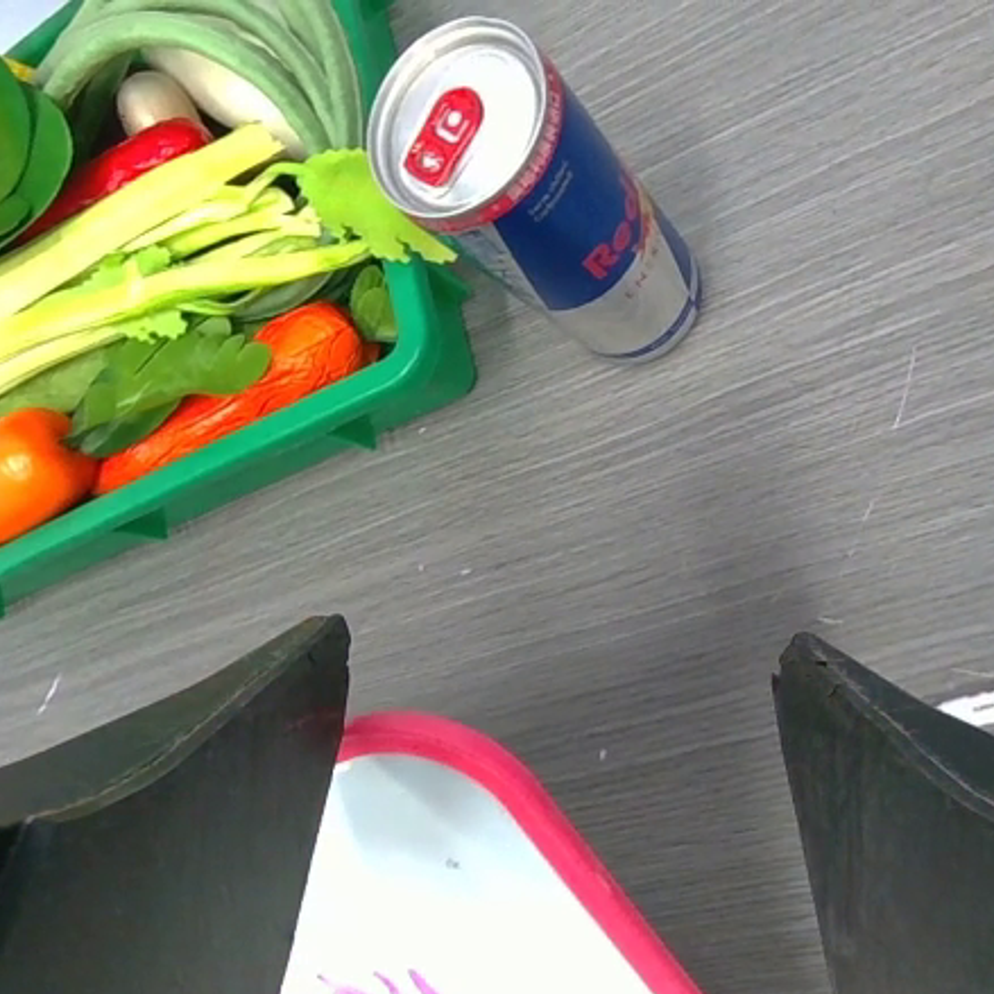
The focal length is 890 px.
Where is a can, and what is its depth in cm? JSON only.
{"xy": [487, 148], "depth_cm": 21.4}
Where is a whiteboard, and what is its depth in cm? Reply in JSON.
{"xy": [451, 963], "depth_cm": 16.2}
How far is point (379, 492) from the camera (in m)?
0.379
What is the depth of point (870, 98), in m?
0.309
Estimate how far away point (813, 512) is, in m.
0.304
